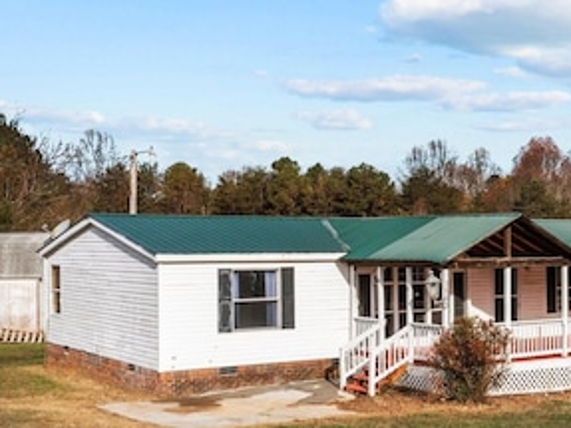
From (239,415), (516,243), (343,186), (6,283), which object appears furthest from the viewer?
(343,186)

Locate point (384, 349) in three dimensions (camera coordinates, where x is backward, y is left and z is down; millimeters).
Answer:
(-16680, -1924, 2620)

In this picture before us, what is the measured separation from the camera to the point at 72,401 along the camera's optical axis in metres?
17.0

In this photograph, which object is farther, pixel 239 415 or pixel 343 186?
pixel 343 186

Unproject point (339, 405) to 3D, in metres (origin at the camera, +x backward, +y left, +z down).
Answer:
(-15.52, -0.97, 3.43)

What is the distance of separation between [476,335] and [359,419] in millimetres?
2825

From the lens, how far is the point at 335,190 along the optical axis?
4991cm

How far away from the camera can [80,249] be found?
67.8 ft

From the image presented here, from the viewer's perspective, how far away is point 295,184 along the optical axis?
51955 millimetres

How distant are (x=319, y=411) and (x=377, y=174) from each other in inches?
1427

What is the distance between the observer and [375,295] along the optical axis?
19.1m

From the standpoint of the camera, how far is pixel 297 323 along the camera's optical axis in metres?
18.4

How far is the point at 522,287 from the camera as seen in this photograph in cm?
2013

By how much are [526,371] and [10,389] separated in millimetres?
10402

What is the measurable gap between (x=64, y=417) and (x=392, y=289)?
7340 millimetres

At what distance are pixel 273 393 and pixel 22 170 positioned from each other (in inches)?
1565

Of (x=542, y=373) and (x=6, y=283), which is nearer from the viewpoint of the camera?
(x=542, y=373)

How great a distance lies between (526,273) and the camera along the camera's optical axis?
2010 cm

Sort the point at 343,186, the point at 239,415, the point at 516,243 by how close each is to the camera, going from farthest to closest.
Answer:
the point at 343,186 → the point at 516,243 → the point at 239,415

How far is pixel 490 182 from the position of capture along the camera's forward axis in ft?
226

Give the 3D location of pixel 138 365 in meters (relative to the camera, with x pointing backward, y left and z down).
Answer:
(-17.90, 2.90, 3.04)

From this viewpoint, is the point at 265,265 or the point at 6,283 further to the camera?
the point at 6,283

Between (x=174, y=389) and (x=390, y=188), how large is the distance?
3457 cm
